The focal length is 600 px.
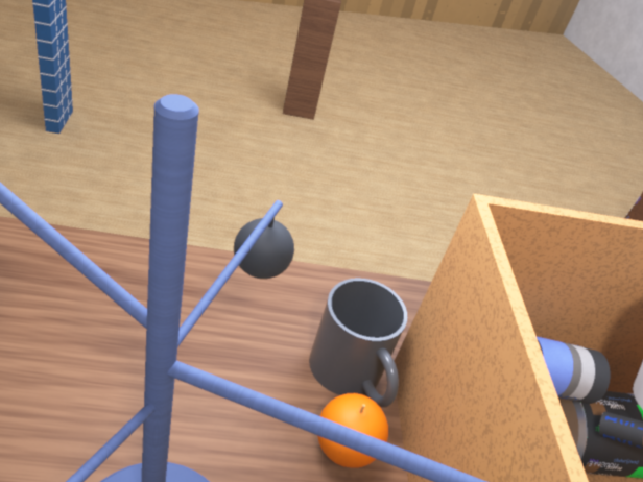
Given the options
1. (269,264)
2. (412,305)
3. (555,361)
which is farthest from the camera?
(412,305)

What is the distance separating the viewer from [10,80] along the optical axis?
7.736 feet

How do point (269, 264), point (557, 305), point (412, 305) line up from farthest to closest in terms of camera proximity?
1. point (412, 305)
2. point (557, 305)
3. point (269, 264)

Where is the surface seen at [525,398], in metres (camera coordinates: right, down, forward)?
(0.118, 0.091, 0.349)

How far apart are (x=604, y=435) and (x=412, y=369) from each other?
165mm

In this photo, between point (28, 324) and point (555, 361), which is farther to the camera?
point (28, 324)

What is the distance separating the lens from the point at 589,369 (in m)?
0.49

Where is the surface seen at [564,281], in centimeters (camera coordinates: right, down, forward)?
(21.0, 3.5, 52.2)

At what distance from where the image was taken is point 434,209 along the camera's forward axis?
2.32m

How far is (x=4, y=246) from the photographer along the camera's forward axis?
2.026ft

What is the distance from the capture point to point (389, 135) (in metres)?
2.67

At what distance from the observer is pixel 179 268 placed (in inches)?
9.70

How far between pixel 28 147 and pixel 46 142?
0.06 meters

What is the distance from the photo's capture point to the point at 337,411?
49.7 centimetres

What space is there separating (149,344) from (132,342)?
307 mm

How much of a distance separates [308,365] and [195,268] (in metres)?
0.17

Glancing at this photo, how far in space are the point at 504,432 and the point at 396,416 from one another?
0.21 meters

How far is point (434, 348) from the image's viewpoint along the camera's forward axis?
50.2cm

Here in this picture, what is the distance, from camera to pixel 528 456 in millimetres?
337

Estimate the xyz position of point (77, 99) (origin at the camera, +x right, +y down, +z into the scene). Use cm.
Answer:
(-95.0, -55.1, 235.9)

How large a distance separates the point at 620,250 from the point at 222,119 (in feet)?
7.02

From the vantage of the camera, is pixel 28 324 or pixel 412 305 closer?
pixel 28 324
